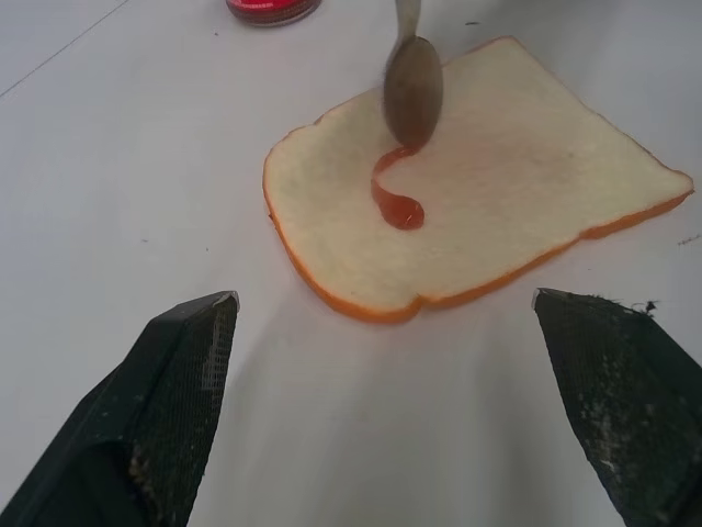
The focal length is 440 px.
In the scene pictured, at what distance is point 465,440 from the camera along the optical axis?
126 millimetres

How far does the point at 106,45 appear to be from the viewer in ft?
0.865

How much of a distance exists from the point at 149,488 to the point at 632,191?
168 millimetres

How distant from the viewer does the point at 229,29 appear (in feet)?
0.843

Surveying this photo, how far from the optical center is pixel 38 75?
0.255 m

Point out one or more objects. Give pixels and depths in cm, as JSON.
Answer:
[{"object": "red glossy jam", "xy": [393, 200], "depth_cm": 16.4}, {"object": "small silver metal spoon", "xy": [414, 75], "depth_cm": 15.2}]

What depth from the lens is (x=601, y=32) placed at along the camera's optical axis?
21.7 cm

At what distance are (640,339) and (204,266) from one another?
14.7 cm

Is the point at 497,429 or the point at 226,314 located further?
the point at 497,429

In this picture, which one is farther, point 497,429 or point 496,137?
point 496,137

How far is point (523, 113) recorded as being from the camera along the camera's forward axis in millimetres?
176

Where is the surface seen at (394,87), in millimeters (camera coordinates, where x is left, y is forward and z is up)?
(-16, 154, 65)

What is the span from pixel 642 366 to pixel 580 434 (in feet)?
0.078

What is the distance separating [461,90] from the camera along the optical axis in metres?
0.187

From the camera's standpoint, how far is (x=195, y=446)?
76mm

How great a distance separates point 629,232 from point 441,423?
0.329 feet

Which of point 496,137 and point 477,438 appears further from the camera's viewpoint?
point 496,137

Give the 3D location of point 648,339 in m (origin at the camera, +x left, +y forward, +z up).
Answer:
(-0.048, 0.068, -0.011)
